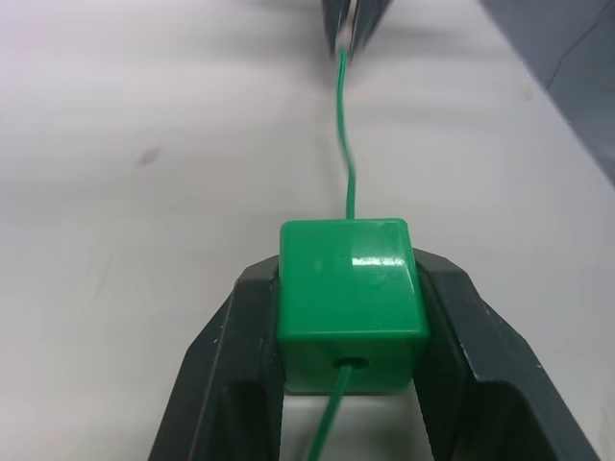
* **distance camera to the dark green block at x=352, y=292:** 2.9 inches
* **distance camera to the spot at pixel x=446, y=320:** 2.5 inches
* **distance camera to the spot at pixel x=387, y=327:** 2.7 inches
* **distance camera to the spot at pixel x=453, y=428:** 2.5 inches
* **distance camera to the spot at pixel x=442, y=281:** 2.9 inches
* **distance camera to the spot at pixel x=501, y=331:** 2.5 inches
